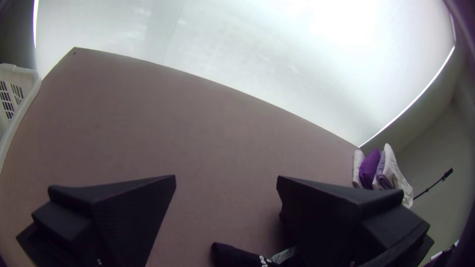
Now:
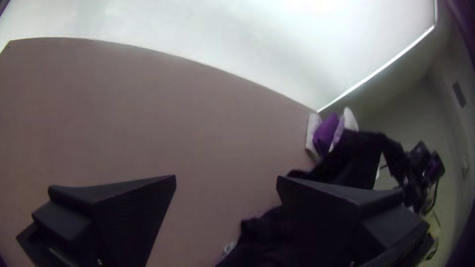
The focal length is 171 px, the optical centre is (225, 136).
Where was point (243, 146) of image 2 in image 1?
[310, 178]
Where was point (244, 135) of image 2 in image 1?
[310, 169]
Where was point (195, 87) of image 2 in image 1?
[272, 126]
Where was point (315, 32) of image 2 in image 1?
[360, 73]
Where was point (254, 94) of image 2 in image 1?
[313, 133]
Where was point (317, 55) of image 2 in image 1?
[361, 93]
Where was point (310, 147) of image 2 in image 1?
[356, 180]
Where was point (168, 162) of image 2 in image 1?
[261, 190]
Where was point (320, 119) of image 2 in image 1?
[363, 155]
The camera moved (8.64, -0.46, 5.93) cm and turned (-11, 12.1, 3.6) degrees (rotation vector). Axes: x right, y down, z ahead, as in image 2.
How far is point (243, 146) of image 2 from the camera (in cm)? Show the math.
Match in image 1: (310, 178)
Lens distortion: too large to triangulate
Estimated depth ≈ 34.5 cm
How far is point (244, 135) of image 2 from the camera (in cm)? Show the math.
Match in image 1: (310, 169)
Lens distortion: too large to triangulate
Estimated depth ≈ 36.2 cm
